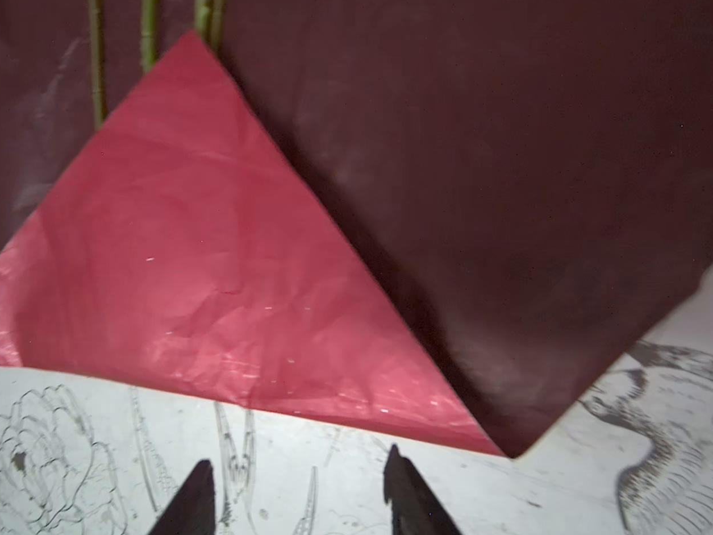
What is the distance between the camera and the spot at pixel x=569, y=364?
180mm

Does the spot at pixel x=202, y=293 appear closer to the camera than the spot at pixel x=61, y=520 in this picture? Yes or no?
yes

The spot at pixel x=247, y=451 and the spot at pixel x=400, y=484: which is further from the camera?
the spot at pixel x=247, y=451

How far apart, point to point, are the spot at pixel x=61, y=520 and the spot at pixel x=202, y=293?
196mm

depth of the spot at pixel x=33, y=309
214mm

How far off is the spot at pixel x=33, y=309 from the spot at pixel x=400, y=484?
248mm

